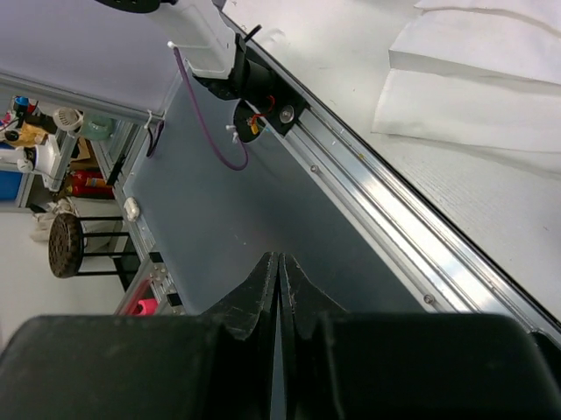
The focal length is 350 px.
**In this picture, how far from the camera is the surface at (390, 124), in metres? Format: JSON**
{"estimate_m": 0.430}

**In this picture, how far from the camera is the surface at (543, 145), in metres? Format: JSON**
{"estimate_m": 0.340}

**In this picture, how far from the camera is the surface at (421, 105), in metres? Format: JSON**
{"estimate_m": 0.414}

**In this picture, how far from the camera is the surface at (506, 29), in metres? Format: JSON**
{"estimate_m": 0.334}

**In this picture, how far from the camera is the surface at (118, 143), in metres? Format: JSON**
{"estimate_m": 1.005}

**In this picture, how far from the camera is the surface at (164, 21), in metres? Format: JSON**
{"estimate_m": 0.362}

